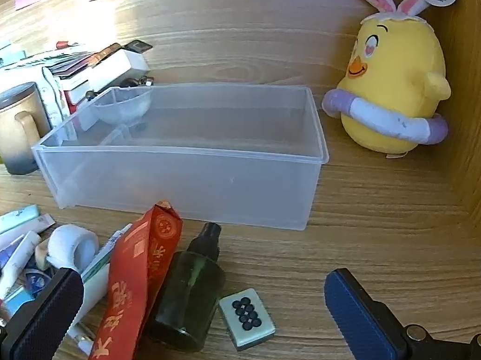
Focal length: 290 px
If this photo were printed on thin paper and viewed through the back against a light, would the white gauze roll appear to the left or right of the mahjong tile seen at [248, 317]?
right
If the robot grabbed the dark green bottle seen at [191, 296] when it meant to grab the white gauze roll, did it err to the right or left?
right
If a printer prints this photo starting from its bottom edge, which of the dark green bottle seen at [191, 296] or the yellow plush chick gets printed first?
the dark green bottle
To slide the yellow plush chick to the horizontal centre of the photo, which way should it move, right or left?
left
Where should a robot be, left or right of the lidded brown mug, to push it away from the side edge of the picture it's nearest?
left
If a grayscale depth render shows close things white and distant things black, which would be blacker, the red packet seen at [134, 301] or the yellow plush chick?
the yellow plush chick
